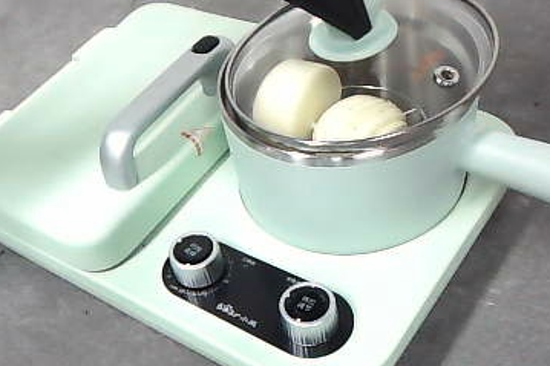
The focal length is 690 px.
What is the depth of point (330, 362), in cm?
39.6
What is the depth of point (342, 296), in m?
0.42
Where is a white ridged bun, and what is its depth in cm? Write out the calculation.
Position in the image: (360, 118)
Edges: (318, 119), (405, 115)
Span in the image = √((405 - 318)² + (119 - 115)²) = 87 px
Physical span ≈ 5.3 cm
Distance = focal length · physical span / span in the image = 690 · 5.3 / 87 = 42.0 cm
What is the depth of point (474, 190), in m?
0.45
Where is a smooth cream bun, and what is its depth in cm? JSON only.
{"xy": [296, 95], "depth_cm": 43.9}
